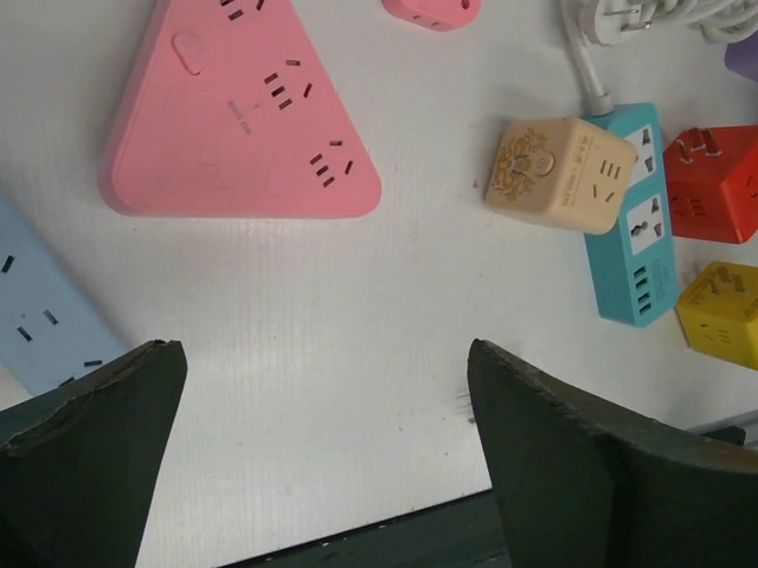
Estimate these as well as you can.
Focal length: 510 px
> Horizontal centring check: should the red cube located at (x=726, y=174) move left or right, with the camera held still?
left
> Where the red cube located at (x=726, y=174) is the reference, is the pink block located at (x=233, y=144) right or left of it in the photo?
left
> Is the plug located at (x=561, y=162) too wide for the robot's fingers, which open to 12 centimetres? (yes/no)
no
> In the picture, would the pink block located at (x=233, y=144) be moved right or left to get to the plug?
right
